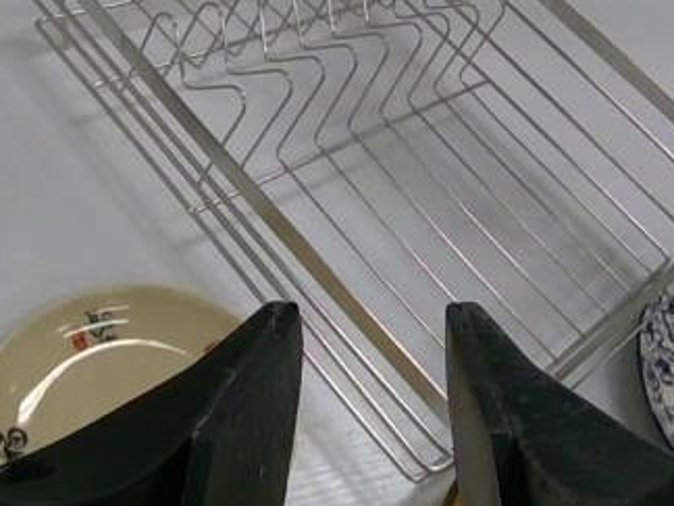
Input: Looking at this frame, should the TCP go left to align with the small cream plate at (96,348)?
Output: Yes
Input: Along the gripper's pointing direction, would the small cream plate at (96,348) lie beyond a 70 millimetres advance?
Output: Yes
